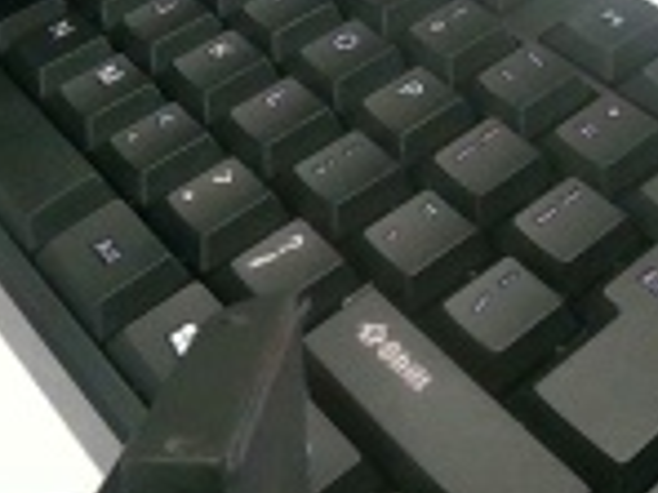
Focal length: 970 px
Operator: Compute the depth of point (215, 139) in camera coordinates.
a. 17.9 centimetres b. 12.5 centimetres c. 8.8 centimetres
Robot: a.
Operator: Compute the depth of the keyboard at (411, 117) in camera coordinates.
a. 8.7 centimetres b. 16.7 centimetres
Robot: b.
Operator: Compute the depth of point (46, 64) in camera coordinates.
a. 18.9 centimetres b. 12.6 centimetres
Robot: a.
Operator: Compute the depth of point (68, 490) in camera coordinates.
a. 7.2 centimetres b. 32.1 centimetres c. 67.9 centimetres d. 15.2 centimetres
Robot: d.
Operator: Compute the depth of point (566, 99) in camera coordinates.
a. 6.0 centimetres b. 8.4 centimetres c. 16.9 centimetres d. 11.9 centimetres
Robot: c.
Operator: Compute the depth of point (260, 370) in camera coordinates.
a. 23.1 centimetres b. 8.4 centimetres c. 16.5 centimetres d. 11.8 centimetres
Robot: b.
